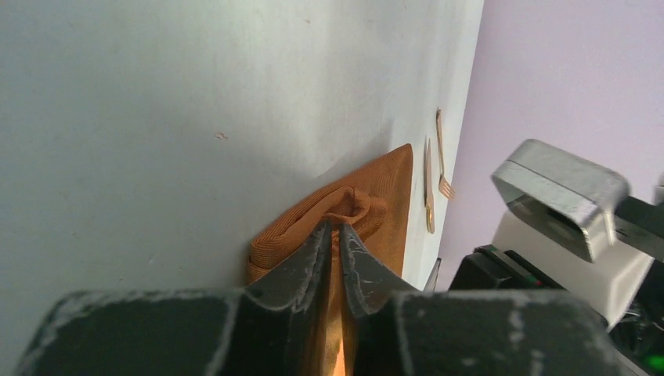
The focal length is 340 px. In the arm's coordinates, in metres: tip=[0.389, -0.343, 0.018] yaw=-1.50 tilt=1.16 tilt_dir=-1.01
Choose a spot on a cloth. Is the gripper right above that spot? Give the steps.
Cloth: at (350, 205)
Going straight down, the gripper lands at: (314, 225)
Error right in the picture ≈ 0.023 m
Error up in the picture ≈ 0.001 m
Picture right, in the arm's axes = (cos(yaw), sin(yaw)) = (cos(-1.50), sin(-1.50)) = (0.071, -0.997)
Picture up, in the arm's axes = (-sin(yaw), cos(yaw)) = (0.997, 0.071)
Move = error right * picture right + error up * picture up = 0.023 * (0.071, -0.997) + 0.001 * (0.997, 0.071) = (0.003, -0.023) m
Target = tip + move = (0.389, -0.343) + (0.003, -0.023) = (0.392, -0.366) m
Distance to move = sqrt(0.003^2 + (-0.023)^2) = 0.023 m
Lined up (within 0.02 m)? 0.023 >= 0.02, so no
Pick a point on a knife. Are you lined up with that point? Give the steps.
Knife: at (429, 187)
Going straight down, the gripper lands at: (314, 225)
Error right in the picture ≈ 0.259 m
Error up in the picture ≈ -0.086 m, after correcting for the viewing angle (in raw pixels, the point is above the landing spot)
Picture right, in the arm's axes = (cos(yaw), sin(yaw)) = (cos(-1.50), sin(-1.50)) = (0.071, -0.997)
Picture up, in the arm's axes = (-sin(yaw), cos(yaw)) = (0.997, 0.071)
Move = error right * picture right + error up * picture up = 0.259 * (0.071, -0.997) + (-0.086) * (0.997, 0.071) = (-0.067, -0.264) m
Target = tip + move = (0.389, -0.343) + (-0.067, -0.264) = (0.322, -0.607) m
Distance to move = sqrt((-0.067)^2 + (-0.264)^2) = 0.272 m
Lined up (within 0.02 m)? 0.272 >= 0.02, so no
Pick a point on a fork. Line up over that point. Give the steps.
Fork: at (442, 157)
Going straight down, the gripper lands at: (314, 225)
Error right in the picture ≈ 0.319 m
Error up in the picture ≈ -0.067 m, after correcting for the viewing angle (in raw pixels, the point is above the landing spot)
Picture right, in the arm's axes = (cos(yaw), sin(yaw)) = (cos(-1.50), sin(-1.50)) = (0.071, -0.997)
Picture up, in the arm's axes = (-sin(yaw), cos(yaw)) = (0.997, 0.071)
Move = error right * picture right + error up * picture up = 0.319 * (0.071, -0.997) + (-0.067) * (0.997, 0.071) = (-0.044, -0.323) m
Target = tip + move = (0.389, -0.343) + (-0.044, -0.323) = (0.345, -0.666) m
Distance to move = sqrt((-0.044)^2 + (-0.323)^2) = 0.326 m
Lined up to begin with (within 0.02 m)? 0.326 >= 0.02, so no
